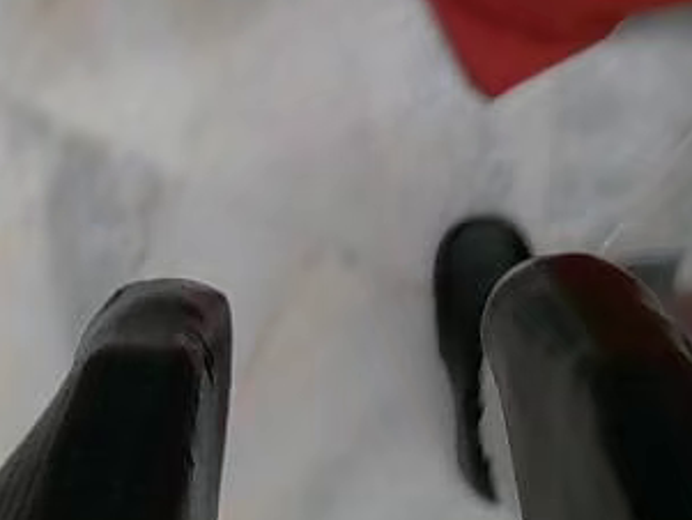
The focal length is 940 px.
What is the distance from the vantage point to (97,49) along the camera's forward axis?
0.61 metres

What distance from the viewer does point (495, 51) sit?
1.880 feet

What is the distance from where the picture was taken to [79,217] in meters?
0.62

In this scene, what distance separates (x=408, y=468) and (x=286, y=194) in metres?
0.21

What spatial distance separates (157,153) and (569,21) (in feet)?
0.91

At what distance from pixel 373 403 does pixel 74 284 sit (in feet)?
0.72

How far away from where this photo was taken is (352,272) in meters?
0.63

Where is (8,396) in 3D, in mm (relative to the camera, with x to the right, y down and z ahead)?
(-238, 96, 640)

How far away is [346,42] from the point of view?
2.004 feet

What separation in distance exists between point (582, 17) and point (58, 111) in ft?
1.12

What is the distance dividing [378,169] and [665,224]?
194 mm

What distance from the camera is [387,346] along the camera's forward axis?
63.6 centimetres

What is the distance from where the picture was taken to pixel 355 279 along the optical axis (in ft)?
2.07

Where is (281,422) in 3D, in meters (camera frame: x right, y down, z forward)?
(-0.045, 0.112, 0.642)

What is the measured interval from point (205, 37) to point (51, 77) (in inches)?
4.22

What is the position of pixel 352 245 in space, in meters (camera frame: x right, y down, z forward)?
(0.004, -0.010, 0.627)

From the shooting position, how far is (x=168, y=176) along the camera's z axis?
621mm

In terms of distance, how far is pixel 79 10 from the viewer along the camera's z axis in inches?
23.96
